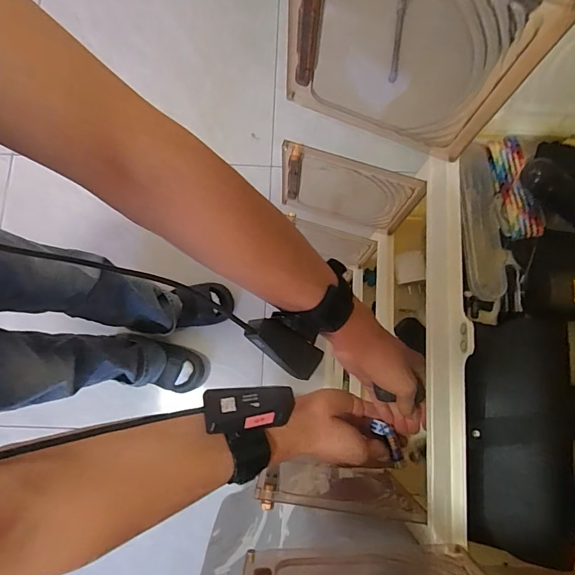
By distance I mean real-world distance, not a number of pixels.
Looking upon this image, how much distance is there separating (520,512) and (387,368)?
5.84 inches

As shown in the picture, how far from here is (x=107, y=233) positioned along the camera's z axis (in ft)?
3.836

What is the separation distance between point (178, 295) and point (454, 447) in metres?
0.880

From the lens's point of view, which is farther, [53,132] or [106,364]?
[106,364]

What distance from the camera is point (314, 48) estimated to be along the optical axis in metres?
0.287

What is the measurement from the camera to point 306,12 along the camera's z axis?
26.0cm

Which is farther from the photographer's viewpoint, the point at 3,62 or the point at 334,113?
the point at 334,113

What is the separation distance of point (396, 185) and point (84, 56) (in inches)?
11.59

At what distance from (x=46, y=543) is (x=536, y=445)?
32.9 cm

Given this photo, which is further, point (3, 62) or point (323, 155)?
point (323, 155)

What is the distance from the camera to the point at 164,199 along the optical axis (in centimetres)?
24.9

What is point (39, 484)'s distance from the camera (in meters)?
0.242

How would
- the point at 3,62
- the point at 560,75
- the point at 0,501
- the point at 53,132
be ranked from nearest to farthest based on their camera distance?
the point at 3,62, the point at 53,132, the point at 0,501, the point at 560,75

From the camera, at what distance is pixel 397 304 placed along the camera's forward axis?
1.773 ft

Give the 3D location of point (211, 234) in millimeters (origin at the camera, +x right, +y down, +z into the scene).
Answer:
(-52, -36, 275)

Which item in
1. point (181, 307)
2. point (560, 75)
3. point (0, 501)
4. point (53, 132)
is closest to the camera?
point (53, 132)

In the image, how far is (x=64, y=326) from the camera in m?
0.849

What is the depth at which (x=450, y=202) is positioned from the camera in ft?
1.128

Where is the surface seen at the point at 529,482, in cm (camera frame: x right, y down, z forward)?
(17.0, 13.7, 27.9)

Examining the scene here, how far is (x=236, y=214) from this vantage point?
0.882 ft

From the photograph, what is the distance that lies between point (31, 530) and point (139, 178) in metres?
0.218

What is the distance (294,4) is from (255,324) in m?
0.234

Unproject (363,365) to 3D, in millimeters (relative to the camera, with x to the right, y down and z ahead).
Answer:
(75, 76, 389)
